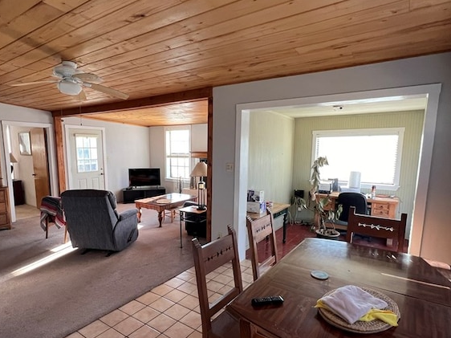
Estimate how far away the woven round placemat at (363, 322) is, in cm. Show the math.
Opposite edges: (317, 300), (399, 320)
Actual span ~ 35.6 cm
Apparent span = sqrt((399 - 317)**2 + (320 - 300)**2) = 84 px
Focal length ~ 270 px
Depth = focal length * actual span / apparent span = 270 * 35.6 / 84 = 114.4 cm
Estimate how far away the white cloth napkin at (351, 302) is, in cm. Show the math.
Opposite edges: (316, 306), (386, 304)
Actual span ~ 32.4 cm
Apparent span = sqrt((386 - 316)**2 + (306 - 304)**2) = 70 px
Depth = focal length * actual span / apparent span = 270 * 32.4 / 70 = 125.0 cm
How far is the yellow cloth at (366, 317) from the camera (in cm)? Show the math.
Opposite edges: (316, 306), (398, 319)
Actual span ~ 36.0 cm
Apparent span = sqrt((398 - 316)**2 + (319 - 306)**2) = 83 px
Depth = focal length * actual span / apparent span = 270 * 36.0 / 83 = 117.1 cm
